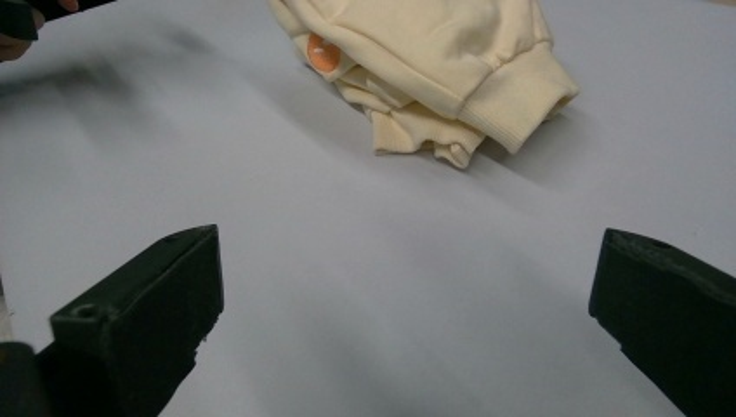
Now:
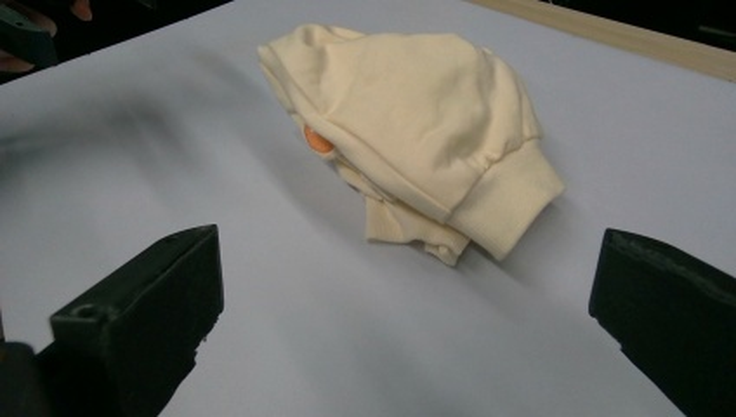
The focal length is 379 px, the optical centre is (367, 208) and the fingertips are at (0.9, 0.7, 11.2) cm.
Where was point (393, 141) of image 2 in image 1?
[401, 35]
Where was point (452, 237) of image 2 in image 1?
[464, 134]
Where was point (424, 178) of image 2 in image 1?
[434, 67]
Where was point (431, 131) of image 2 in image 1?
[441, 25]
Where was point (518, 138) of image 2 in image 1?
[529, 38]
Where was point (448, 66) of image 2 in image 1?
out of view
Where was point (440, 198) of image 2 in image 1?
[451, 87]
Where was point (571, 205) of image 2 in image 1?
[584, 116]
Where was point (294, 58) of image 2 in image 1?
out of view
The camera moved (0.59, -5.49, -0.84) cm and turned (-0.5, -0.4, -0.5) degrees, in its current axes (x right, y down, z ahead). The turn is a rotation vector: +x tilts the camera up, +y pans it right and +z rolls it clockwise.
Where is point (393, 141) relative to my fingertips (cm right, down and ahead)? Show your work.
Same point in image 1: (401, 35)
Lens distortion: small
With the camera's turn undone = (401, 35) rotated by (0.5, 0.4, 0.5) degrees = (405, 31)
Disparity in y = 31 - 141 = -110 px
Pixels from centre = 31 - 208 = -177 px
Depth = (focal length · move down - pixels from centre · move ahead) / disparity = (379 · (-5.49) - (-177) · (-0.84)) / (-110) = (-2080.71 - 148.68) / (-110) = -2229.39 / (-110) = 20.3 cm
Right of the camera = (x - centre x) · depth / focal length = (393 - 367) · 20.3 / 379 = 1.4 cm
Down from the camera = (y - centre y) · depth / focal length = (141 - 208) · 20.3 / 379 = -3.6 cm
Offset = (right, down, depth) - fingertips = (1.4, -3.6, 20.3) - (0.9, 0.7, 11.2) = (0.5, -4.3, 9.1) cm
Between the fingers? no
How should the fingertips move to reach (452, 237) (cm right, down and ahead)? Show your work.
Same point in image 1: (464, 134)
Lens distortion: small
With the camera's turn undone = (464, 134) rotated by (0.5, 0.4, 0.5) degrees = (468, 131)
Disparity in y = 131 - 237 = -106 px
Pixels from centre = 131 - 208 = -77 px
Depth = (focal length · move down - pixels from centre · move ahead) / disparity = (379 · (-5.49) - (-77) · (-0.84)) / (-106) = (-2080.71 - 64.68) / (-106) = -2145.39 / (-106) = 20.2 cm
Right of the camera = (x - centre x) · depth / focal length = (452 - 367) · 20.2 / 379 = 4.5 cm
Down from the camera = (y - centre y) · depth / focal length = (237 - 208) · 20.2 / 379 = 1.5 cm
Offset = (right, down, depth) - fingertips = (4.5, 1.5, 20.2) - (0.9, 0.7, 11.2) = (3.6, 0.8, 9.0) cm
Between the fingers? no
